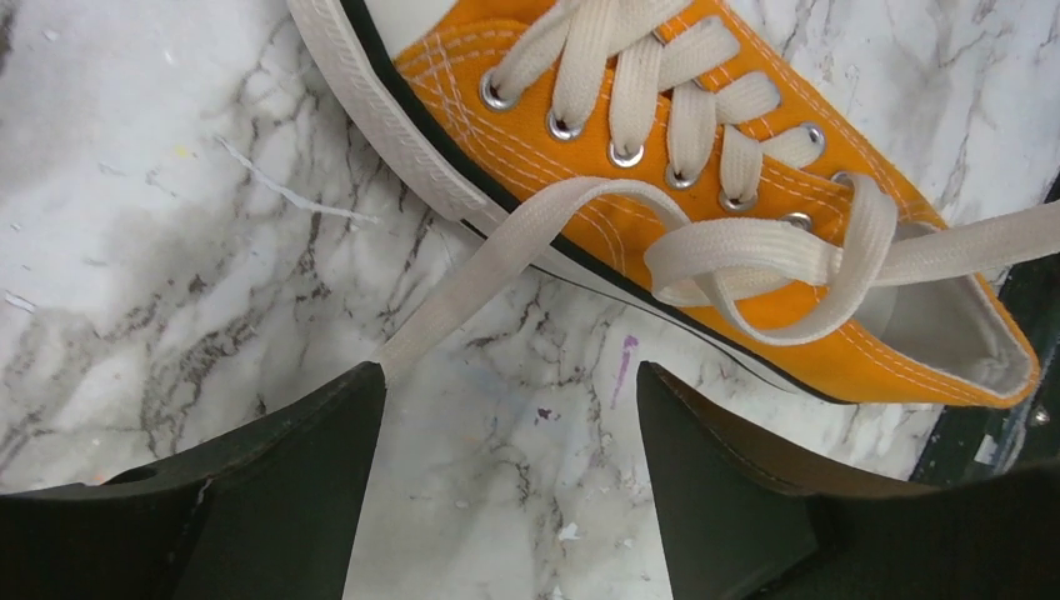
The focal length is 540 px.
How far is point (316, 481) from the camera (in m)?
0.102
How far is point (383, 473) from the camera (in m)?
0.161
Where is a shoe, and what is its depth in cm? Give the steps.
Position in the image: (605, 128)
Endpoints: (339, 98), (1028, 259)
Apparent size = √((1028 − 339)² + (259 − 98)²) = 708 px
Real size ≈ 16.0 cm
Distance = focal length × real size / apparent size = 540 × 16.0 / 708 = 12.2 cm
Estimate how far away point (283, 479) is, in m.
0.088
